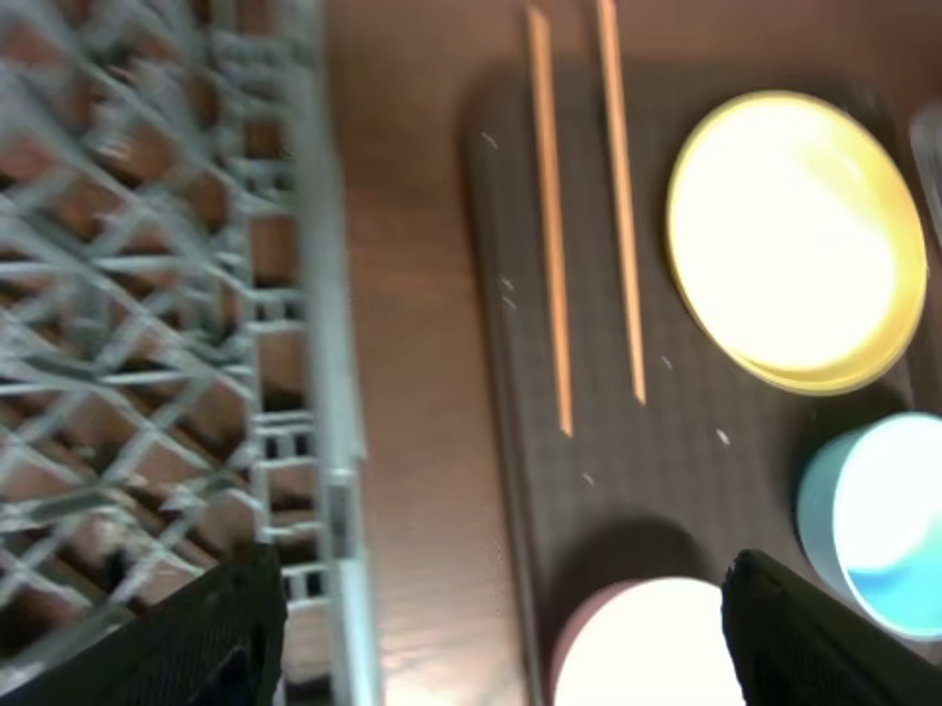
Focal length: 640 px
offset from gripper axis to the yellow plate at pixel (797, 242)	187 millimeters right, 43 millimeters down
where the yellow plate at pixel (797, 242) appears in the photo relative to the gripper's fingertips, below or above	above
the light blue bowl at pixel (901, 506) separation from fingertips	403 millimeters
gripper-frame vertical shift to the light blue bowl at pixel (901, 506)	193 millimeters down
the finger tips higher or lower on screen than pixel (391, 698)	higher
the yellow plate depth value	409 millimeters
